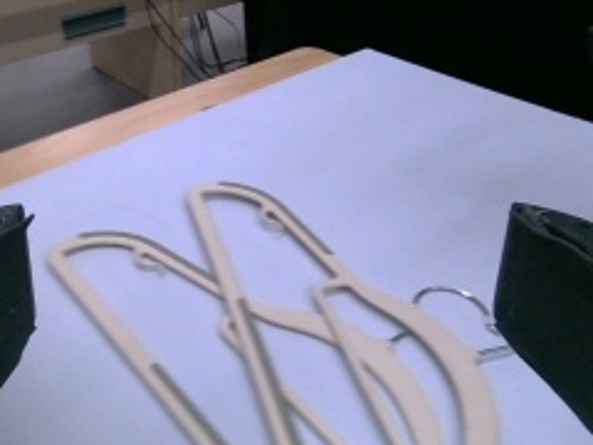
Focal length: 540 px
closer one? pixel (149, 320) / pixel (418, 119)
Pixel (149, 320)

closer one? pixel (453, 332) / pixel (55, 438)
Pixel (55, 438)

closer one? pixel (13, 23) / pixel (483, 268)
Pixel (483, 268)

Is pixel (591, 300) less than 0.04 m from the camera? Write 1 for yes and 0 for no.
0

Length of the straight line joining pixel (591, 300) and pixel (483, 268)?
0.339 m

